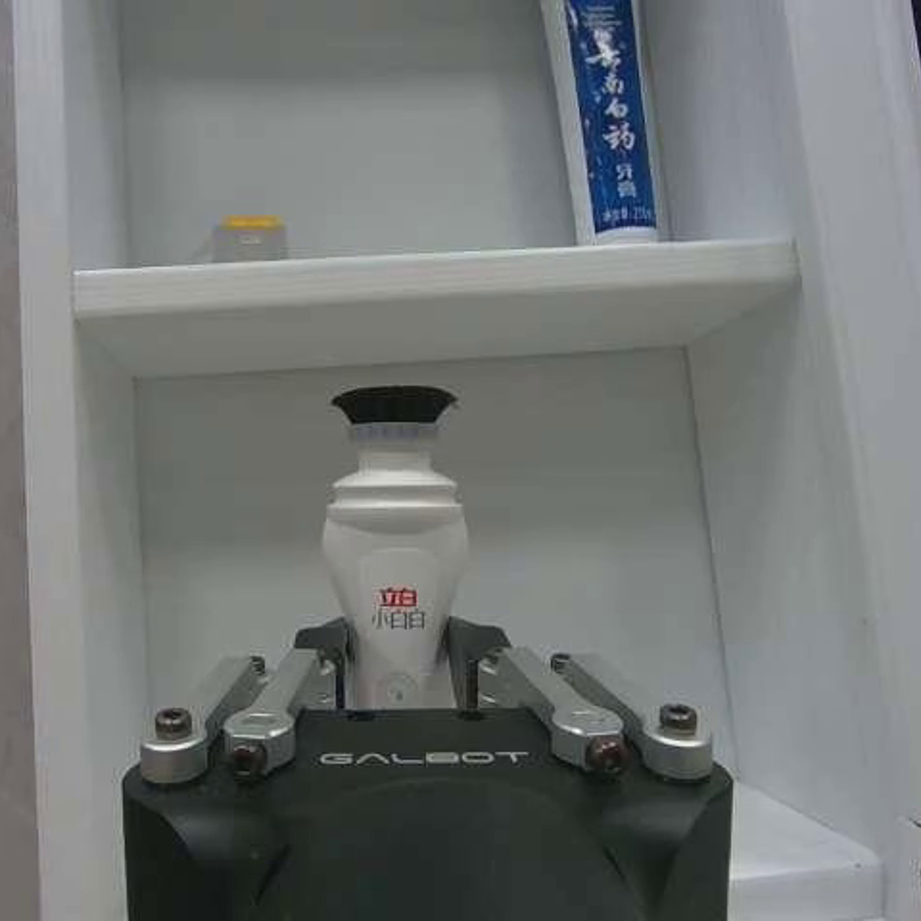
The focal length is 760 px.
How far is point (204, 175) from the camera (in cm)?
35.4
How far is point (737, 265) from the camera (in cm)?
27.5
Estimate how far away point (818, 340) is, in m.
0.264
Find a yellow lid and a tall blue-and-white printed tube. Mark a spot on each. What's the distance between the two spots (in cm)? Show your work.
Yellow lid: pixel (252, 221), depth ≈ 32.6 cm
Tall blue-and-white printed tube: pixel (607, 116), depth ≈ 32.4 cm
Offset across the image ≈ 15.9 cm
Depth offset = 32.6 - 32.4 = 0.2 cm
Straight-line distance = √(offset across the image² + depth offset²) = √(15.9² + 0.2²) = 15.9 cm
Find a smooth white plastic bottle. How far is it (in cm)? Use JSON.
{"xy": [396, 578], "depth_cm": 20.9}
